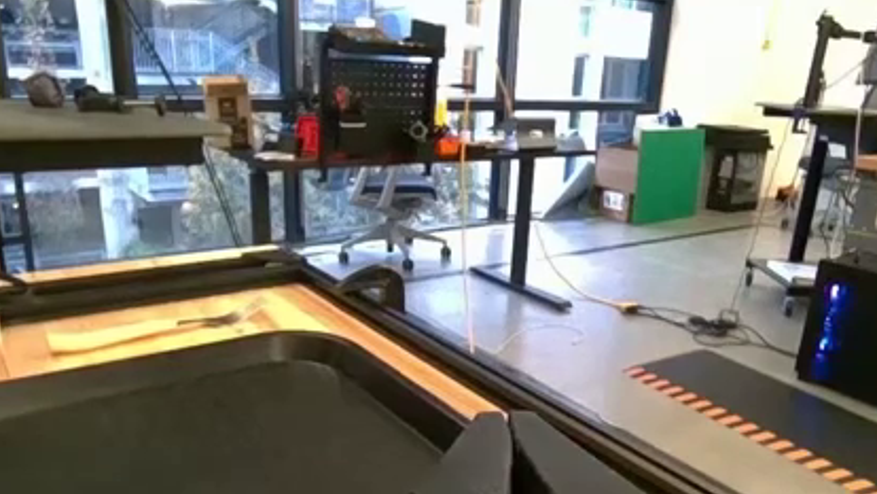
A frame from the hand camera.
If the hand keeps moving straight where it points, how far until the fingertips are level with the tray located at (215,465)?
I'd say 28.3 cm.
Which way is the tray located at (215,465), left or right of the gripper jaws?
Left, no doubt.
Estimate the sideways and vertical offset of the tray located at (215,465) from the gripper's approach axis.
Shift 16.0 cm to the left and 18.4 cm down.
